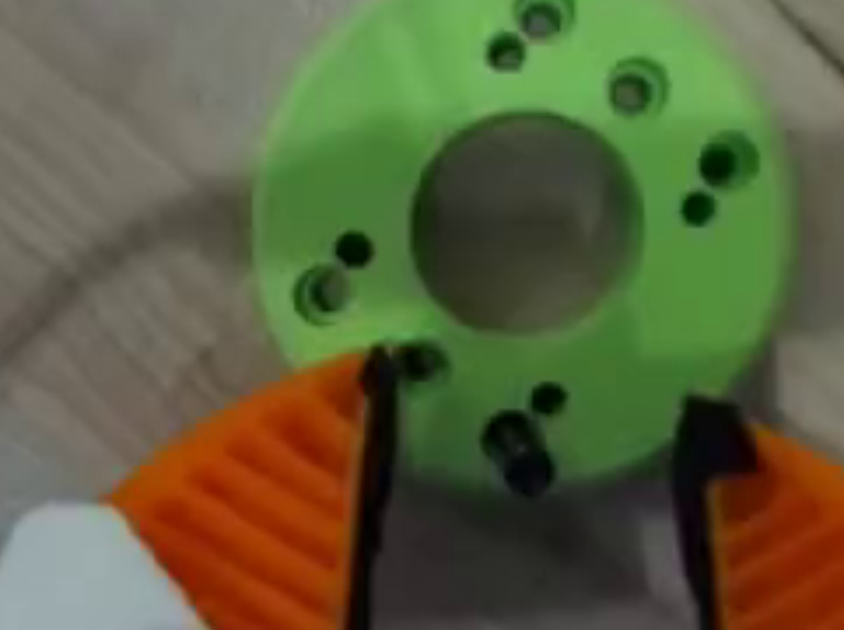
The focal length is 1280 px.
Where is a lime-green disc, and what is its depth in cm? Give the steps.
Location: (509, 36)
Opposite edges: (410, 345), (699, 21)
Size in the image = sqrt((699 - 410)**2 + (345 - 21)**2) = 434 px
Real size ~ 6.9 cm
Depth = focal length * real size / size in the image = 1280 * 6.9 / 434 = 20.4 cm
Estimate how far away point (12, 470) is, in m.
0.222
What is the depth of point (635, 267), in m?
0.208
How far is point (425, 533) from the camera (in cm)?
22.8
